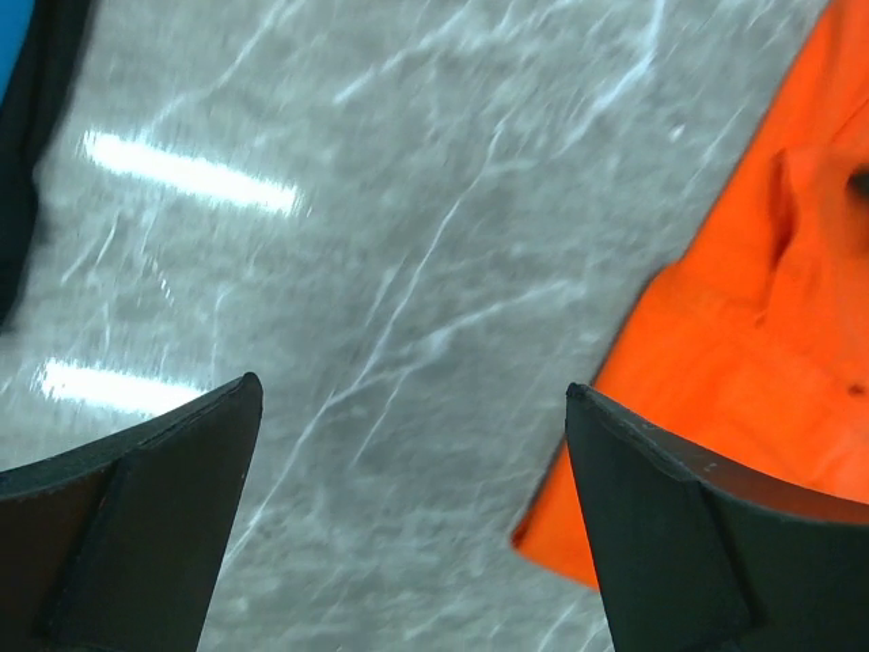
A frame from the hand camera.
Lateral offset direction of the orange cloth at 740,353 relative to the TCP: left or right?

right

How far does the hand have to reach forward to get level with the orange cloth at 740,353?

roughly 115 mm

